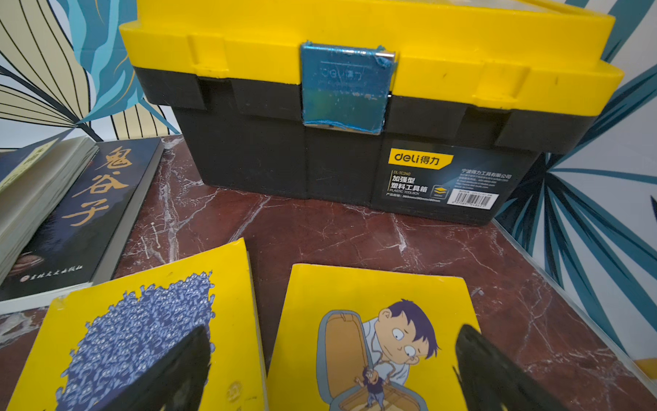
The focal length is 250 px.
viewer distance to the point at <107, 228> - 23.0 cm
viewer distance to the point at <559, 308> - 21.2 cm
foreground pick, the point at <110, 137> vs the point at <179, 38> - the point at <179, 38>
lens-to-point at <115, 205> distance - 24.9 cm
